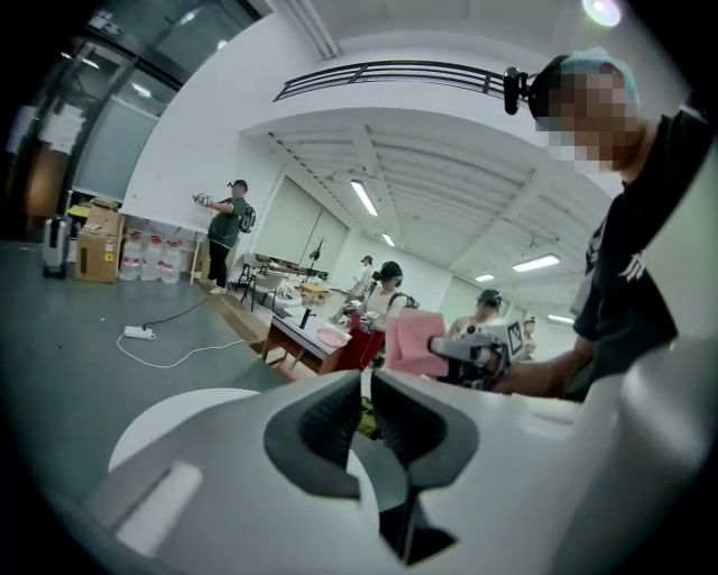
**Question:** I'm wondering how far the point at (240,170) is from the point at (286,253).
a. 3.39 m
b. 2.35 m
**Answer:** b.

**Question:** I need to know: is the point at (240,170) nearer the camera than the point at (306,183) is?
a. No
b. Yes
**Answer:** b.

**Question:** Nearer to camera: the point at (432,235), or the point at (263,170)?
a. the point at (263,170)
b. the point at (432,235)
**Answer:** a.

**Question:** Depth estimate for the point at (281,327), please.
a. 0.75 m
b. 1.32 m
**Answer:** b.

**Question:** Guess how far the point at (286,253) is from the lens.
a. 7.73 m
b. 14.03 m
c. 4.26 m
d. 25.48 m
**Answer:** c.

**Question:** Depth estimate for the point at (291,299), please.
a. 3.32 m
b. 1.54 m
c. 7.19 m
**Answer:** a.

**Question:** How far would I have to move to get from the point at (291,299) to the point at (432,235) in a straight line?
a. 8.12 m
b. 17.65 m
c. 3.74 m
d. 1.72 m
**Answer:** c.

